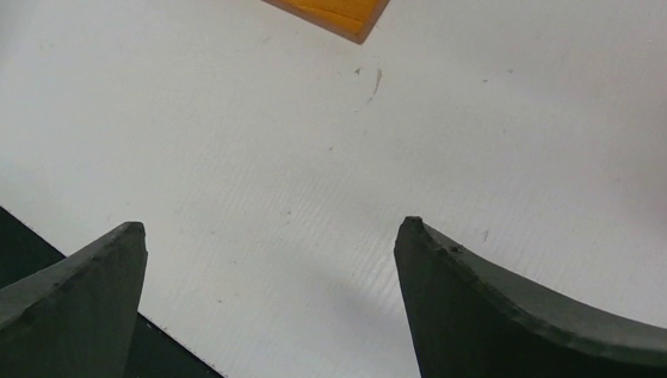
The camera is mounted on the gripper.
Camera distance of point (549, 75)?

0.344 meters

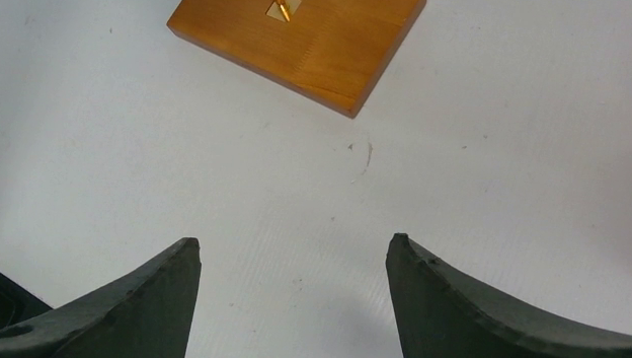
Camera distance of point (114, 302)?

0.086 meters

